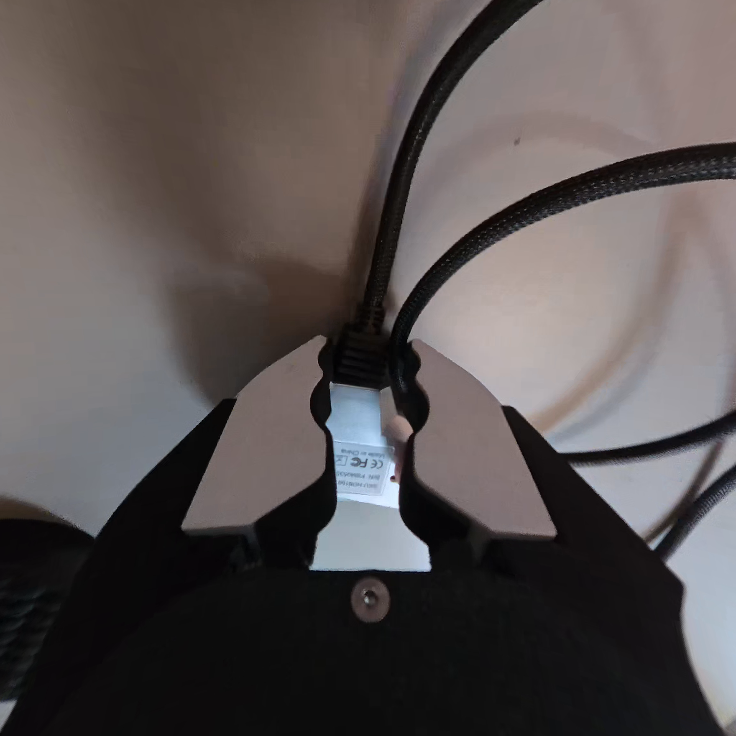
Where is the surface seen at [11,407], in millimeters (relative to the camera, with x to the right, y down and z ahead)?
(-171, 18, 164)

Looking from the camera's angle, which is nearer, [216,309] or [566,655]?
[566,655]

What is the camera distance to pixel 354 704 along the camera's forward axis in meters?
0.04

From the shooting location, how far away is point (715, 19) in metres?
0.11

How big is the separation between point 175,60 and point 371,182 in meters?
0.08

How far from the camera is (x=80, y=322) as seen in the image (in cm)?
14.9

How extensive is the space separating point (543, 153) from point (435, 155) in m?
0.04

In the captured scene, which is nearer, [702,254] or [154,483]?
[154,483]

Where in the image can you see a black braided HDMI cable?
(405,158)

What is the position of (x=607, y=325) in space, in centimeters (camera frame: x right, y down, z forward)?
(10.9, -2.0, 15.2)

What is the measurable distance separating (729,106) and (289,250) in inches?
6.81

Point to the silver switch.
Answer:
(355,414)

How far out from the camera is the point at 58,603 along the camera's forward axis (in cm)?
18.4

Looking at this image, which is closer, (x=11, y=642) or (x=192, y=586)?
(x=192, y=586)

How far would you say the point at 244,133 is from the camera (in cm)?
12.4

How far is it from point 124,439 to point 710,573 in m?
0.35

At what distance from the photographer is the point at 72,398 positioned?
16.2cm

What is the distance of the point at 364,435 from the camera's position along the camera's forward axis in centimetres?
14.7

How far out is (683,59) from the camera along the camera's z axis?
0.378 ft
